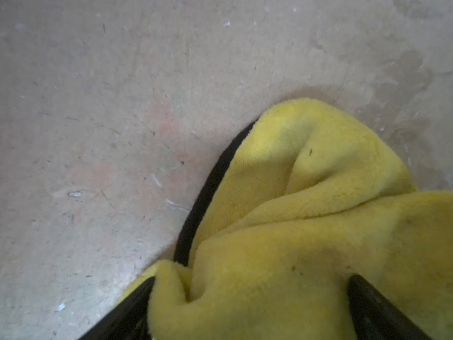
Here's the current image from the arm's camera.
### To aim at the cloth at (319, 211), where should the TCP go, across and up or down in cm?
The lateral and vertical move bringing the gripper in line with the cloth is 2.9 centimetres to the right and 3.6 centimetres up.

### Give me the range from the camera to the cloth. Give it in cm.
Along the camera's viewing axis, the cloth is 8.7 centimetres out.

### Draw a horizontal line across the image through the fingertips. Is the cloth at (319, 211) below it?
No.

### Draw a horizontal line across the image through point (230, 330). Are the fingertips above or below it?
In the image, the fingertips are above point (230, 330).

